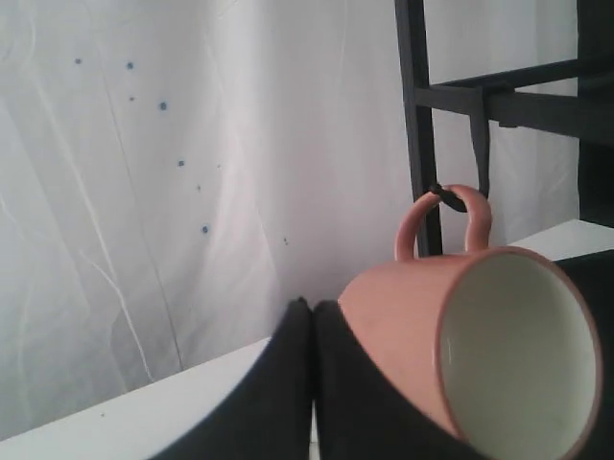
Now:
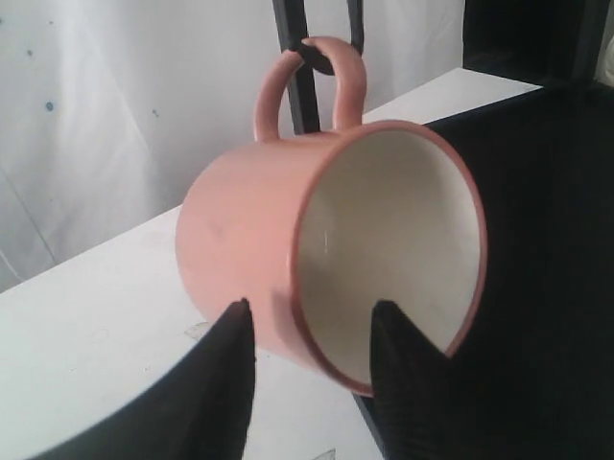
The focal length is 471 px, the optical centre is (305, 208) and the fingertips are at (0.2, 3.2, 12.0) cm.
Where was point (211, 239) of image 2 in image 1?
[364, 330]
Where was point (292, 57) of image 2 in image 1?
[432, 198]
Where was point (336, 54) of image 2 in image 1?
[468, 197]
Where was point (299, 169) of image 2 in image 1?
[438, 279]
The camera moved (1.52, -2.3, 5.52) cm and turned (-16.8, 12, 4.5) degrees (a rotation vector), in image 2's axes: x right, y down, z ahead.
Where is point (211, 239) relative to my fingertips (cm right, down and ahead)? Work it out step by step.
Same point in image 1: (364, 330)
Lens distortion: small
Corrected for the turn = (364, 330) rotated by (16.8, -12, -4.5) degrees = (268, 188)
Parallax in x = 268 − 211 = 57 px
Pixels from centre = 268 − 305 = -37 px
Depth = (focal length × move right − pixels from centre × move ahead) / parallax = (471 × 1.52 − (-37) × 5.52) / 57 = (715.92 − (-204.24)) / 57 = 920.16 / 57 = 16.1 cm
Right of the camera = (x − centre x) × depth / focal length = (211 − 305) × 16.1 / 471 = -3.2 cm
Down from the camera = (y − centre y) × depth / focal length = (239 − 208) × 16.1 / 471 = 1.1 cm
From the fingertips = (right, down, depth) − fingertips = (-3.2, 1.1, 16.1) − (0.2, 3.2, 12.0) = (-3.4, -2.1, 4.1) cm
Would closing now pinch that exact spot? no
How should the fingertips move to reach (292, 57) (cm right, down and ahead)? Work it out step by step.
Same point in image 1: (432, 198)
Lens distortion: small
Corrected for the turn = (432, 198) rotated by (16.8, -12, -4.5) degrees = (327, 51)
Parallax in x = 327 − 292 = 35 px
Pixels from centre = 327 − 305 = 22 px
Depth = (focal length × move right − pixels from centre × move ahead) / parallax = (471 × 1.52 − 22 × 5.52) / 35 = (715.92 − 121.44) / 35 = 594.48 / 35 = 17.0 cm
Right of the camera = (x − centre x) × depth / focal length = (292 − 305) × 17.0 / 471 = -0.5 cm
Down from the camera = (y − centre y) × depth / focal length = (57 − 208) × 17.0 / 471 = -5.5 cm
From the fingertips = (right, down, depth) − fingertips = (-0.5, -5.5, 17.0) − (0.2, 3.2, 12.0) = (-0.7, -8.7, 5.0) cm
Would closing now pinch that exact spot? no
